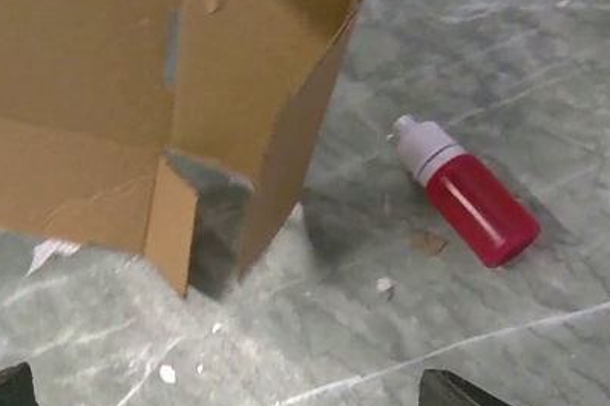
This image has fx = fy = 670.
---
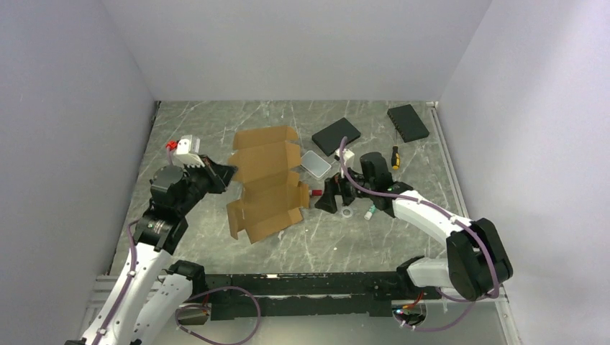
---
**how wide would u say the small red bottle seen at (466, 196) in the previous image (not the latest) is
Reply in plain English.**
Edge to edge, the small red bottle seen at (466, 196) in the previous image (not the latest) spans 1.9 cm.

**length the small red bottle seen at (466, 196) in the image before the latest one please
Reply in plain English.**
Lengthwise, the small red bottle seen at (466, 196) in the image before the latest one comes in at around 6.0 cm.

